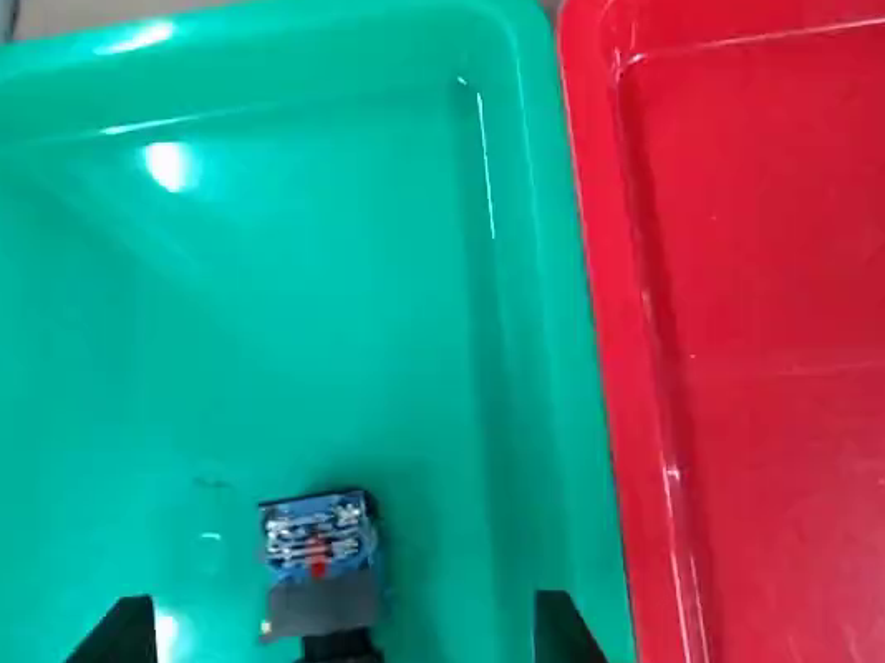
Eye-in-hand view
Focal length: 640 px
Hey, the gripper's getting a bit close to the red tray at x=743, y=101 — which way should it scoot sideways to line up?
right
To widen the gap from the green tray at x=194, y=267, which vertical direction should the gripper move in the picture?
down
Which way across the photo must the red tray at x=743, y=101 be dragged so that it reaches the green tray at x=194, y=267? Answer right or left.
left
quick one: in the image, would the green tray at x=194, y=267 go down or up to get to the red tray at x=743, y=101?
up
